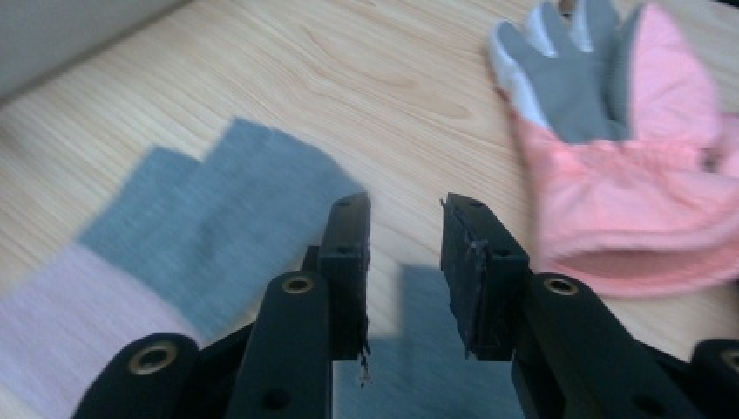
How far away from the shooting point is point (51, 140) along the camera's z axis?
0.703ft

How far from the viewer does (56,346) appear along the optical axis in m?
0.140

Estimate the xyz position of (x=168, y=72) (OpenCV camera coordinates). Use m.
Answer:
(-0.132, -0.090, 0.247)

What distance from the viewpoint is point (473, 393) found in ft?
0.483

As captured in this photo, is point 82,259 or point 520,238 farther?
point 520,238

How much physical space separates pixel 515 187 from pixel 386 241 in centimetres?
8.1

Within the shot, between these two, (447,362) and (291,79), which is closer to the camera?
(447,362)

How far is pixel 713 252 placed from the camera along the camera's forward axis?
16.2cm

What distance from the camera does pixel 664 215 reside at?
15.0 centimetres

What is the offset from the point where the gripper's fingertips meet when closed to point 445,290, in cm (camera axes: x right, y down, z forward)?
(2.6, 3.1, 6.2)

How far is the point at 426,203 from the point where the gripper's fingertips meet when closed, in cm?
9.4

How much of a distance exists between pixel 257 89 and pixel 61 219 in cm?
12.8

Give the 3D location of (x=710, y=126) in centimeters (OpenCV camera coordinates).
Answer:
(16.8, -4.1, 18.5)

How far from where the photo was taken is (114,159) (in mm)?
210

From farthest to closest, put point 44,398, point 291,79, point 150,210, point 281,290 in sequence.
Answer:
point 291,79, point 150,210, point 44,398, point 281,290

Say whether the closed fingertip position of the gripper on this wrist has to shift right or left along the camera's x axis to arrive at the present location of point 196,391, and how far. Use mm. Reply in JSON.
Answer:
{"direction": "left", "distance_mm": 35}

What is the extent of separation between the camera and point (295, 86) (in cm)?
24.6

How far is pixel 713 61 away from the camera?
27.9cm

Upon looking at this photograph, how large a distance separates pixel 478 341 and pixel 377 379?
0.083 metres

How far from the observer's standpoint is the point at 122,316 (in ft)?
0.489

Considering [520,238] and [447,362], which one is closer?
[447,362]

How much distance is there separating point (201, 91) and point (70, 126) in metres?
0.076

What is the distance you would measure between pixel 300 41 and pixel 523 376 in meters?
0.263

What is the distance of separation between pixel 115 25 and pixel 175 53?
0.041 m

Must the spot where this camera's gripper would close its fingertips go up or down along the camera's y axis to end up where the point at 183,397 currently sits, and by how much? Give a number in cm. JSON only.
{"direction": "down", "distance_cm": 1.9}

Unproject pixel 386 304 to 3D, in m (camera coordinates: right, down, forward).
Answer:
(0.008, 0.044, 0.174)

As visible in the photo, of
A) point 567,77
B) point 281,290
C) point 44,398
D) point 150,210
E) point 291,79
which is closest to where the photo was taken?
point 281,290
